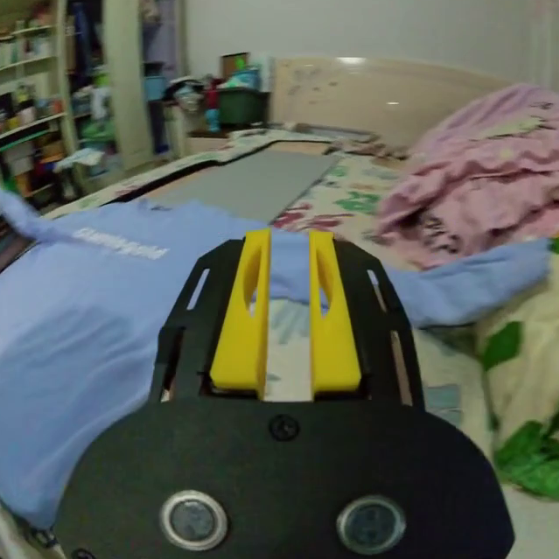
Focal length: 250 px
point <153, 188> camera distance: 1.21 m
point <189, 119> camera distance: 2.76 m
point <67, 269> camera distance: 0.64 m
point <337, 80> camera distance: 2.10 m
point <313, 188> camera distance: 1.12 m
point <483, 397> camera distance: 0.37 m
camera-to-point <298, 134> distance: 2.29 m
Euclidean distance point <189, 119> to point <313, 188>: 2.74 m
